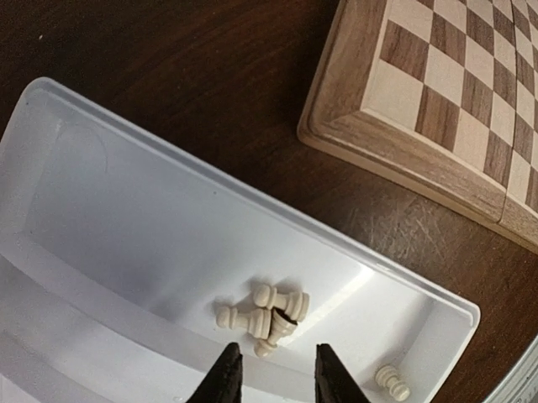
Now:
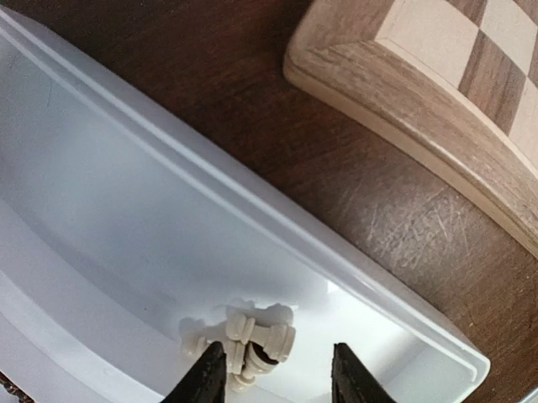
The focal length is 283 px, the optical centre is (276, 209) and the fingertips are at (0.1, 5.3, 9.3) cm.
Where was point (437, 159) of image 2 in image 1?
[408, 178]
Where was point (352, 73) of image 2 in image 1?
[350, 134]
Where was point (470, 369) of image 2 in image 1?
[466, 315]
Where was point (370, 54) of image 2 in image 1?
[358, 120]
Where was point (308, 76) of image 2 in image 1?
[322, 140]
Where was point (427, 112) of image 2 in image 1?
[398, 150]
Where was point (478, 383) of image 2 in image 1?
[476, 324]
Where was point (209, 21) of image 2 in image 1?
[237, 101]
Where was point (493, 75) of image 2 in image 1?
[436, 114]
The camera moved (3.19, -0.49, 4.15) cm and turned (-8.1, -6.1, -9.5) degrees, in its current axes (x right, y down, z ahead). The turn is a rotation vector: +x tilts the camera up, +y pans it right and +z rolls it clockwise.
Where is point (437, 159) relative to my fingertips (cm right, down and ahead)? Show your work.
In image 1: (408, 178)
Lens distortion: too large to triangulate
Depth ≈ 8.7 cm
Right of the camera ≈ 5.6 cm
Down from the camera ≈ -1.8 cm
Offset = (right, down, depth) - fingertips = (5.6, -1.8, 8.7) - (0.1, 5.3, 9.3) = (5.5, -7.1, -0.6) cm
Would closing now pinch that exact spot? no
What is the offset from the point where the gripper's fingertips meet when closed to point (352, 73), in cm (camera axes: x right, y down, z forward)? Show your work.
In image 1: (350, 134)
Lens distortion: noticeable, but triangulation still works here
With the camera's turn undone = (350, 134) rotated by (8.1, 6.1, 9.5) degrees = (404, 103)
Shift in x = 404 - 352 = 52 px
Pixels from centre = 404 - 276 = 128 px
Depth = (focal length · move right - pixels from centre · move ahead) / shift = (283 · 3.19 - 128 · 4.15) / 52 = (902.77 - 531.2) / 52 = 371.57 / 52 = 7.1 cm
Right of the camera ≈ 2.1 cm
Down from the camera ≈ -3.8 cm
Offset = (right, down, depth) - fingertips = (2.1, -3.8, 7.1) - (0.1, 5.3, 9.3) = (2.0, -9.1, -2.2) cm
Would closing now pinch that exact spot? no
